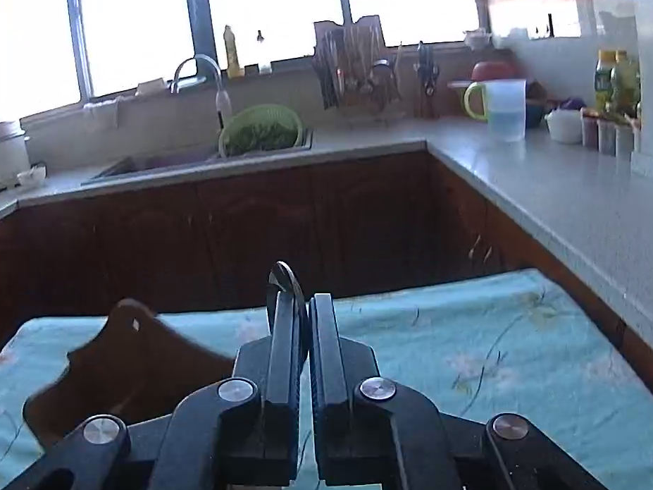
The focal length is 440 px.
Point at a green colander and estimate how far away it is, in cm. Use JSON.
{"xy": [265, 132], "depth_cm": 155.1}
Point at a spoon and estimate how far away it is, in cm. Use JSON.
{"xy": [286, 283], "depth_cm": 12.7}
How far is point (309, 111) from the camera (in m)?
1.75
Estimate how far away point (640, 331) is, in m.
0.32
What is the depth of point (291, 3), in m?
1.84
